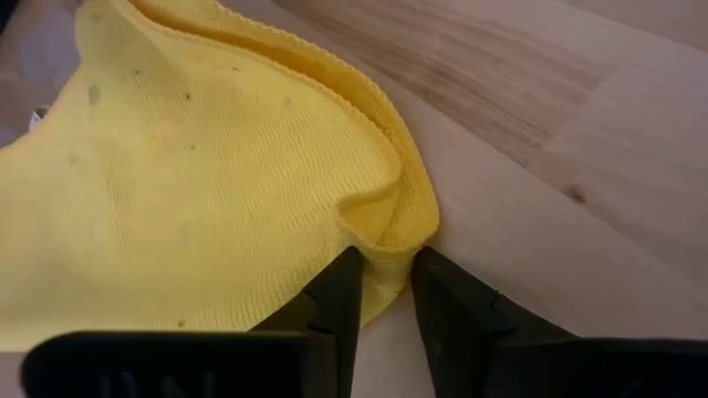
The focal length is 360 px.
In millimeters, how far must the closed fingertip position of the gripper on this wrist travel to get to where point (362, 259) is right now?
12

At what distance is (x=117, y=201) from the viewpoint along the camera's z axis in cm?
17.0

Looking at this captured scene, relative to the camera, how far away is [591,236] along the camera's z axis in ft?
0.288

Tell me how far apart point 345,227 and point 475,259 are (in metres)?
0.039

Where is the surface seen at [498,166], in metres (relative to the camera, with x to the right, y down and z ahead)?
(0.040, -0.010, 0.102)

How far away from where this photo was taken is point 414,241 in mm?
104

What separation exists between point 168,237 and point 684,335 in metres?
0.170

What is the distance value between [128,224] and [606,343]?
0.601 ft

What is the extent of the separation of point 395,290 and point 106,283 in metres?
0.143

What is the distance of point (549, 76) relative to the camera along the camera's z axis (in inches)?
3.93

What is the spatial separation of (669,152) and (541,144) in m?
0.027

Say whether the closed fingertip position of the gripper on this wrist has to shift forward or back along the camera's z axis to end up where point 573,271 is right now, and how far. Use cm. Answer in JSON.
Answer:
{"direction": "back", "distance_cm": 2.1}

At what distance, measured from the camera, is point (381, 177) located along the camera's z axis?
11.2cm

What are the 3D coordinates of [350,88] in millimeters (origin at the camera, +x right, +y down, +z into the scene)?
(-2, -40, 125)

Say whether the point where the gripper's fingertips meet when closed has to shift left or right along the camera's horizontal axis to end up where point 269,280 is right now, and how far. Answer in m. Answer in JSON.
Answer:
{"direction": "left", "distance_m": 0.041}

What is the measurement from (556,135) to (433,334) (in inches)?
2.45

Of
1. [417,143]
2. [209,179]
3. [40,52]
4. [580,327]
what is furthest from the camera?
[40,52]

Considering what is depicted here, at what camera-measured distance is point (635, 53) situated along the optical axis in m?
0.091

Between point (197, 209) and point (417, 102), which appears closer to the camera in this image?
point (417, 102)

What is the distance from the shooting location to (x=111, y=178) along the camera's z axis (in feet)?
0.570

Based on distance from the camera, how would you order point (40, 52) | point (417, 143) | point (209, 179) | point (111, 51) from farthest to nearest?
1. point (40, 52)
2. point (111, 51)
3. point (209, 179)
4. point (417, 143)

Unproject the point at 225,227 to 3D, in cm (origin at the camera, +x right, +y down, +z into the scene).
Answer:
(-5.1, 0.9, 13.8)

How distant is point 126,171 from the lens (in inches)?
6.72

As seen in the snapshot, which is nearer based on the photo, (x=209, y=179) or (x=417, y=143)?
(x=417, y=143)

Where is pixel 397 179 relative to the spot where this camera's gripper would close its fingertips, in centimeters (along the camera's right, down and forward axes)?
(0.2, -2.6, 0.1)

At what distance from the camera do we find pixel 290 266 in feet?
0.400

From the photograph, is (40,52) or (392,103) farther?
(40,52)
